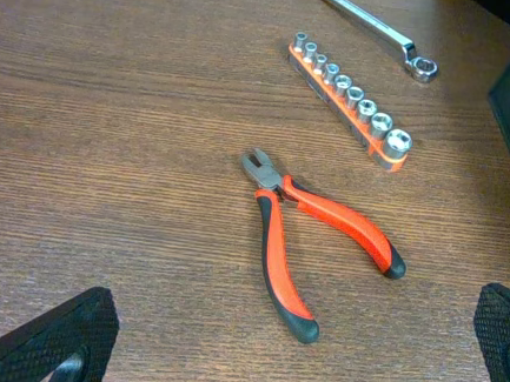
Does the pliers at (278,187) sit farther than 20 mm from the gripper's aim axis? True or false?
true
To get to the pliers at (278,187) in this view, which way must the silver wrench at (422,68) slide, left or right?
left
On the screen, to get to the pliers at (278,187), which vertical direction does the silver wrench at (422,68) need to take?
down
